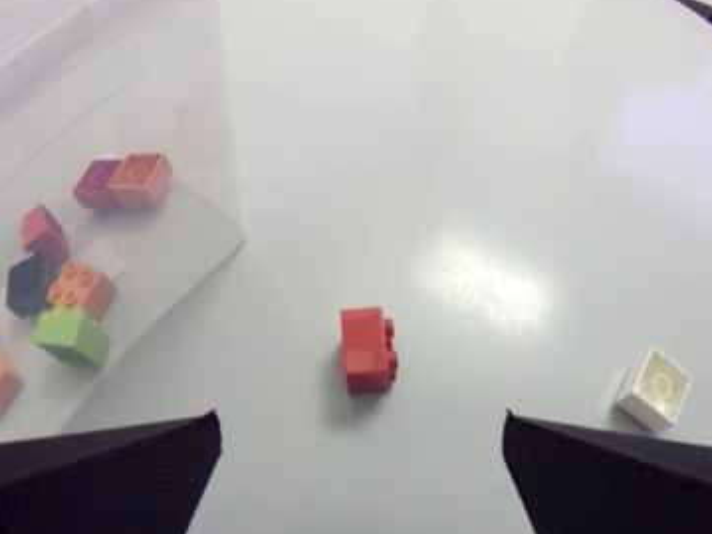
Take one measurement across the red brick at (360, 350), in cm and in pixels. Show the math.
Real size ≈ 2.4 cm
Edges: (341, 352), (394, 349)
Apparent size = √((394 − 341)² + (352 − 349)²) = 53 px
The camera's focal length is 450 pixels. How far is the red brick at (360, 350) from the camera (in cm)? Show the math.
Depth = focal length × real size ÷ apparent size = 450 × 2.4 ÷ 53 = 20.4 cm
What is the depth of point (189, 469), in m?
0.086
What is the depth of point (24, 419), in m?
0.178
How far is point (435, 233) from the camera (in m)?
0.262
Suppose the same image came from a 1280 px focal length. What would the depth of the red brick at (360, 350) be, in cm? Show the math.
Depth = focal length × real size ÷ apparent size = 1280 × 2.4 ÷ 53 = 58.0 cm
